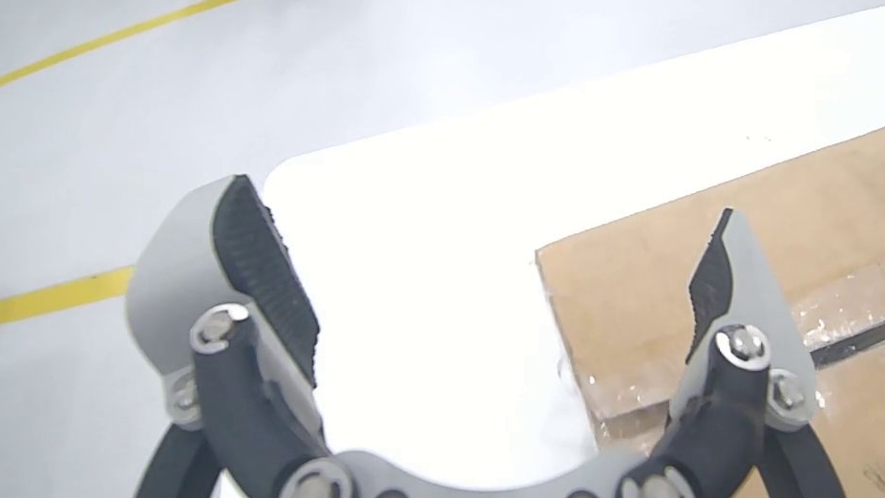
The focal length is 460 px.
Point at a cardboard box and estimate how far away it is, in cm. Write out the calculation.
Pixel: (879, 230)
Edges: (766, 170), (832, 350)
Apparent size = √((832 - 766)² + (350 - 170)²) = 192 px
Actual size ≈ 12.2 cm
Distance from the camera = focal length × actual size / apparent size = 460 × 12.2 / 192 = 29.2 cm
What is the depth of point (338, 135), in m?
1.533
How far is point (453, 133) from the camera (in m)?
0.609
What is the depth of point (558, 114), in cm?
59.0
